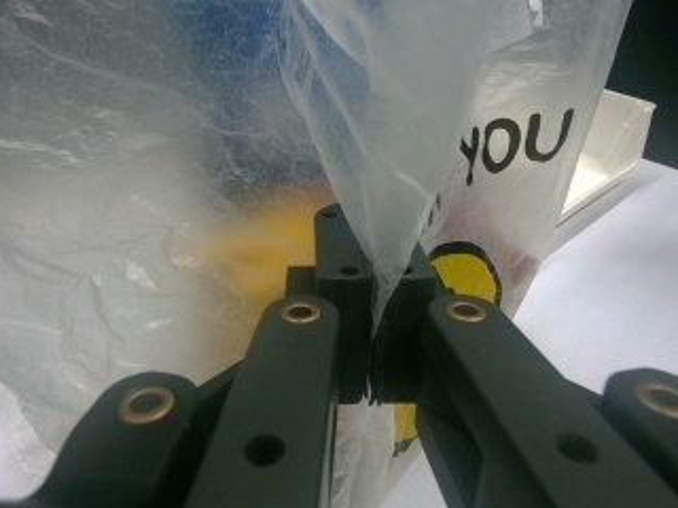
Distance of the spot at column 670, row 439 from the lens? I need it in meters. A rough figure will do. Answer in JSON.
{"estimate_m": 0.06}
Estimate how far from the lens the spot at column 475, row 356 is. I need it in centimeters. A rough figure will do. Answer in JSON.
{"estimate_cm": 7}
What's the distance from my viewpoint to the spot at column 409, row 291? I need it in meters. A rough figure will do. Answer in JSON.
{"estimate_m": 0.09}
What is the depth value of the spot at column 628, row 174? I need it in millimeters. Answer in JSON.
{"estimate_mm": 541}
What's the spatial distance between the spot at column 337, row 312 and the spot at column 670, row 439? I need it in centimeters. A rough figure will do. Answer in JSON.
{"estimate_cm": 5}
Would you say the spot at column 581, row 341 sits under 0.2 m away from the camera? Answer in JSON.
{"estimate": false}
